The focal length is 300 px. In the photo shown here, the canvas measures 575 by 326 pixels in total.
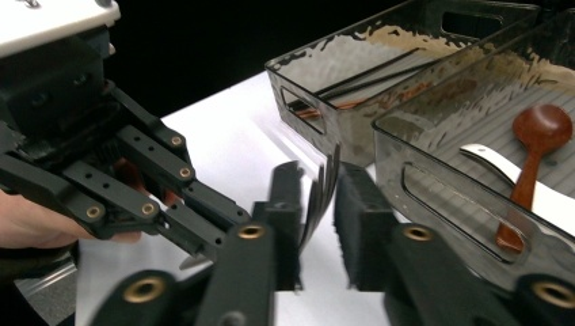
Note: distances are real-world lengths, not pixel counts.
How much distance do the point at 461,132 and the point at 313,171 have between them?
0.508 feet

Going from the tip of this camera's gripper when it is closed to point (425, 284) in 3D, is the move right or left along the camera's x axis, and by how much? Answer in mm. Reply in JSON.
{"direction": "right", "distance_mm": 17}

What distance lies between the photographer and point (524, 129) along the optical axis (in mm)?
259

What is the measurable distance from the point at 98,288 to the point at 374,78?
0.402m

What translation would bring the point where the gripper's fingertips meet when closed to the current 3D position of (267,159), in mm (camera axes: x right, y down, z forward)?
(-31, -11, 226)

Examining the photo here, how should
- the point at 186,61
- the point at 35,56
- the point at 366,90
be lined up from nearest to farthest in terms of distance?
the point at 35,56, the point at 366,90, the point at 186,61

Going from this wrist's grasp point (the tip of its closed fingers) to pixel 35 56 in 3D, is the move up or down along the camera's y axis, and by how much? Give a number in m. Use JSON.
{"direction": "up", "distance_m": 0.053}

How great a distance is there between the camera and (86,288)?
0.263 meters

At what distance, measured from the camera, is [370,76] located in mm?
417

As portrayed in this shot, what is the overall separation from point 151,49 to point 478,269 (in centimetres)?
72.2

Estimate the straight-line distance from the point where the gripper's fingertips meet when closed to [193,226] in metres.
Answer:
0.058

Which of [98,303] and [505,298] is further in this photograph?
[98,303]

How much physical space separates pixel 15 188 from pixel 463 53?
340 millimetres

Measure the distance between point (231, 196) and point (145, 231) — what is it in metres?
0.163

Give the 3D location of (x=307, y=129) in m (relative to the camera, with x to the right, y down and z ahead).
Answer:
(0.022, -0.036, 0.323)

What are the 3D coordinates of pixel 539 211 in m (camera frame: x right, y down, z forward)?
(0.178, 0.034, 0.207)

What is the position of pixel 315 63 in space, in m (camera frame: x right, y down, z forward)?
(0.036, -0.130, 0.382)

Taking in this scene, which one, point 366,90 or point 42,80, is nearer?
point 42,80

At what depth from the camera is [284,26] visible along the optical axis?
798 mm

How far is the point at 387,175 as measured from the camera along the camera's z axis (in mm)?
234

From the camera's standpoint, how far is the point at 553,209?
20.6 cm

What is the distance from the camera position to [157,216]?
0.141 metres

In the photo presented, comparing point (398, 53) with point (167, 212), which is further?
point (398, 53)

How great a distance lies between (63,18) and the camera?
0.410 ft

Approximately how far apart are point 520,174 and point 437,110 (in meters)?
0.079

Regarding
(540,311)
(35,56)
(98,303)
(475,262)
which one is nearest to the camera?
(540,311)

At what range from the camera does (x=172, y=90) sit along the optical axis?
731mm
